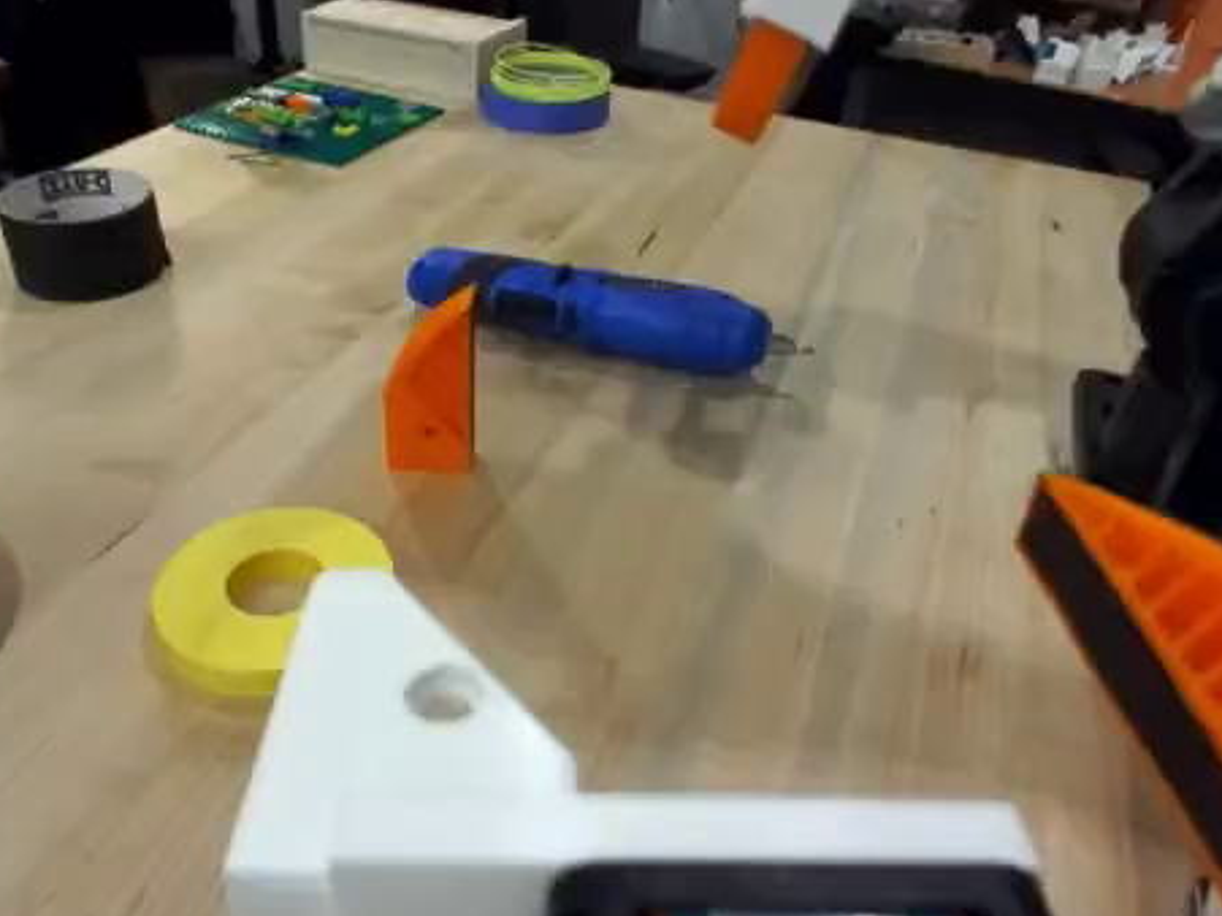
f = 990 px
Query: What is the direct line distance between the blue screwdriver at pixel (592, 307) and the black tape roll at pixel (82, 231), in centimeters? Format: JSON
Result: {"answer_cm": 29}
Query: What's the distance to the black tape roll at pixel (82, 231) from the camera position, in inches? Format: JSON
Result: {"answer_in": 22}
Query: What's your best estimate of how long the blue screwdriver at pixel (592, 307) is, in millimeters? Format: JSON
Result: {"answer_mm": 207}
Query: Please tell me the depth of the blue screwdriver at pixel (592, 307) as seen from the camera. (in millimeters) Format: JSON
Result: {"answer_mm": 530}
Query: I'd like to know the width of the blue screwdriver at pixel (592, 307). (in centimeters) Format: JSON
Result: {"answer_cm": 4}
